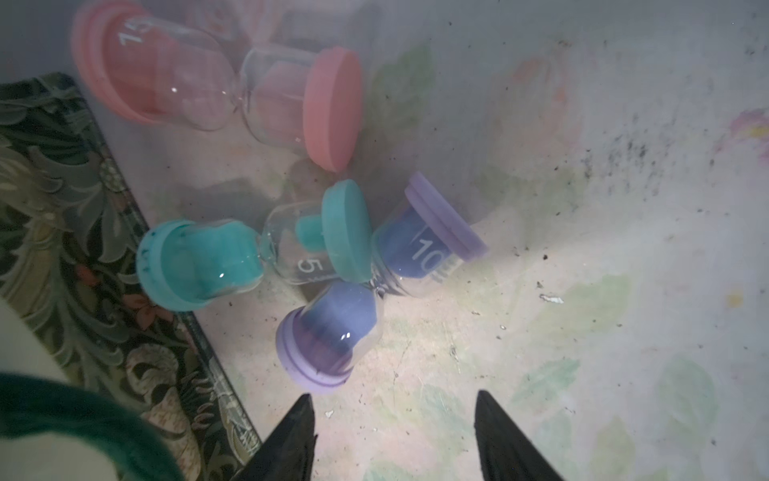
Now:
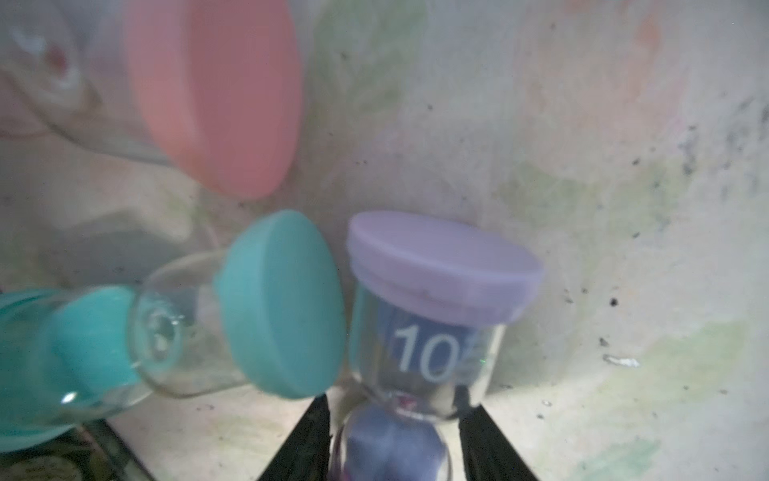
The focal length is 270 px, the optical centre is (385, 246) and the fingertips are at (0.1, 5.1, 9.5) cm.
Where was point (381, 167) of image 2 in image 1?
[403, 162]
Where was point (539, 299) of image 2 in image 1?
[498, 252]
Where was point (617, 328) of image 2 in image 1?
[547, 275]
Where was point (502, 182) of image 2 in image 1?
[476, 176]
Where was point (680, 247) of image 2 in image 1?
[585, 223]
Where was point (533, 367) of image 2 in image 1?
[494, 300]
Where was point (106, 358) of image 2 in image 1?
[241, 258]
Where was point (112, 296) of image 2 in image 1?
[237, 226]
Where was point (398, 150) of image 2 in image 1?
[415, 153]
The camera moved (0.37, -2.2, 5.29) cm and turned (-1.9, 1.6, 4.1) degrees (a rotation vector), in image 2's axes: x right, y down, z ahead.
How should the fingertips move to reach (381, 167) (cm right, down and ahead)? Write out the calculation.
In image 1: (403, 162)
Lens distortion: small, but non-square pixels can throw off triangulation
Depth: about 8.2 cm
Right of the camera: about -0.1 cm
Down from the camera: about -2.2 cm
From the fingertips = (right, down, depth) - fingertips = (-0.1, -2.2, 8.2) - (0.1, 5.1, 9.5) = (-0.2, -7.3, -1.3) cm
Is that point where the fingertips would close? no
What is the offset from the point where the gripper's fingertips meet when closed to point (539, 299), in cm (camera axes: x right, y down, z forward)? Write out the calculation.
In image 1: (498, 252)
Lens distortion: small
Corrected for the turn = (498, 252) rotated by (1.9, -1.6, -4.1) degrees = (489, 235)
Parallax in y = 235 - 299 = -64 px
Pixels from centre = 235 - 246 = -11 px
Depth = (focal length * move down - pixels from centre * move ahead) / parallax = (270 * (-2.2) - (-11) * 5.29) / (-64) = (-594 - (-58.19)) / (-64) = -535.81 / (-64) = 8.4 cm
Right of the camera = (x - centre x) * depth / focal length = (539 - 385) * 8.4 / 270 = 4.8 cm
Down from the camera = (y - centre y) * depth / focal length = (299 - 246) * 8.4 / 270 = 1.6 cm
From the fingertips = (right, down, depth) - fingertips = (4.8, 1.6, 8.4) - (0.1, 5.1, 9.5) = (4.7, -3.5, -1.1) cm
Is that point where the fingertips would close? no
